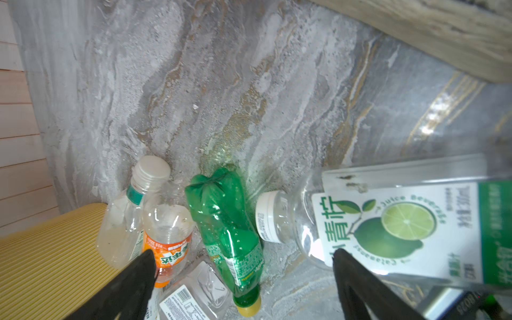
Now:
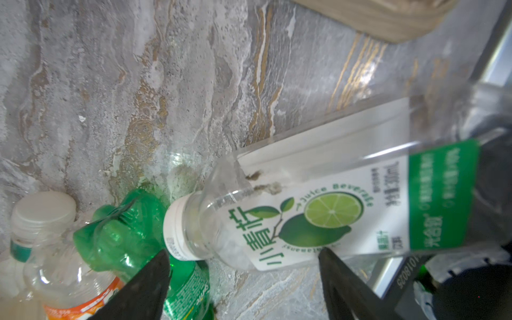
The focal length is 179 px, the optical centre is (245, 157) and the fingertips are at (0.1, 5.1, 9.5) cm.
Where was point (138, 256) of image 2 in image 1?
[225, 216]
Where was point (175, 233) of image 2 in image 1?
[266, 210]
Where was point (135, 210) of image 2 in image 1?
[227, 181]
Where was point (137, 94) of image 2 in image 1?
[244, 94]
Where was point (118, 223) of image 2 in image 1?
[218, 188]
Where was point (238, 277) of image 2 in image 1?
[288, 262]
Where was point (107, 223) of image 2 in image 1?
[210, 186]
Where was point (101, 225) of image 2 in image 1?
[205, 186]
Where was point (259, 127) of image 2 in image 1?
[343, 135]
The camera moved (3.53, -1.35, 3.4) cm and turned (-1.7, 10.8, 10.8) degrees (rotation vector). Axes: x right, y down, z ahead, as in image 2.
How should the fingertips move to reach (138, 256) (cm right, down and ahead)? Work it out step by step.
Match in image 1: (225, 216)
Lens distortion: small
Corrected for the turn = (225, 216) rotated by (1.7, -10.8, -10.8) degrees = (202, 218)
Shift in x = 202 − 138 = 64 px
Pixels from centre = 202 − 245 = -43 px
Depth = (focal length × move right − pixels from centre × move ahead) / shift = (179 × 3.53 − (-43) × 3.4) / 64 = (631.87 − (-146.2)) / 64 = 778.07 / 64 = 12.2 cm
Right of the camera ≈ -7.3 cm
Down from the camera ≈ 6.3 cm
Offset = (right, down, depth) − fingertips = (-7.3, 6.3, 12.2) − (0.1, 5.1, 9.5) = (-7.4, 1.2, 2.7) cm
Would closing now pinch that exact spot? no
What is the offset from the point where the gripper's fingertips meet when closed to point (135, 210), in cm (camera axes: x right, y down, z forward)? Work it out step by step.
Match in image 1: (227, 181)
Lens distortion: small
Corrected for the turn = (227, 181) rotated by (1.7, -10.8, -10.8) degrees = (197, 183)
Shift in x = 197 − 135 = 62 px
Pixels from centre = 197 − 245 = -48 px
Depth = (focal length × move right − pixels from centre × move ahead) / shift = (179 × 3.53 − (-48) × 3.4) / 62 = (631.87 − (-163.2)) / 62 = 795.07 / 62 = 12.8 cm
Right of the camera ≈ -7.9 cm
Down from the camera ≈ 3.5 cm
Offset = (right, down, depth) − fingertips = (-7.9, 3.5, 12.8) − (0.1, 5.1, 9.5) = (-8.0, -1.6, 3.3) cm
Would closing now pinch that exact spot? no
